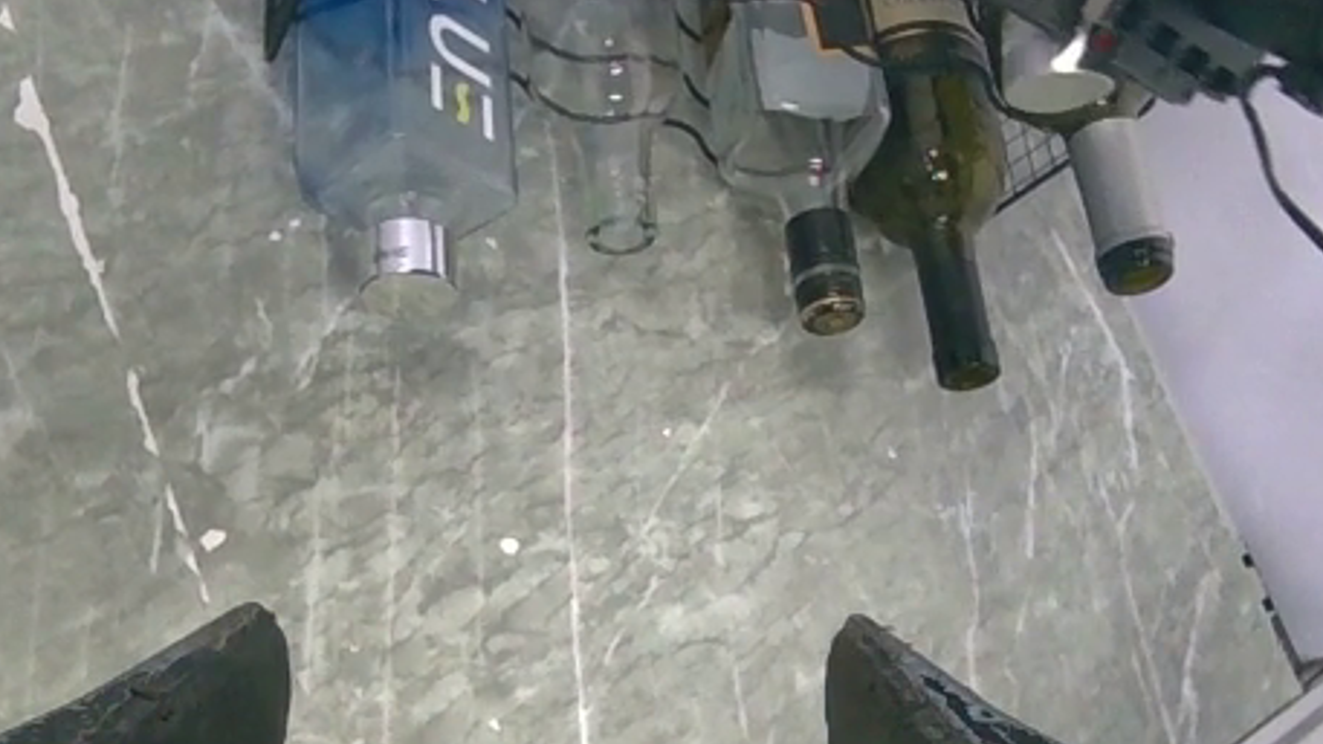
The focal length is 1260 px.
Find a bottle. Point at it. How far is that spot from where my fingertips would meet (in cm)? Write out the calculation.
Where the fingertips would meet: pixel (553, 624), depth ~ 14.9 cm
Bottle: pixel (398, 33), depth ~ 42.3 cm
Ahead = object depth - fingertip depth = 42.3 - 14.9 = 27.4 cm
Right of the fingertips ~ -6.4 cm
Down from the fingertips ~ -16.8 cm
Straight-line distance = sqrt(ahead**2 + right**2 + down**2) = sqrt(27.4**2 + (-6.4)**2 + (-16.8)**2) = 32.8 cm
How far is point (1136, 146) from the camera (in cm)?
51.4
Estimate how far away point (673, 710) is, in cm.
49.3
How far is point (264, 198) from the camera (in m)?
0.470
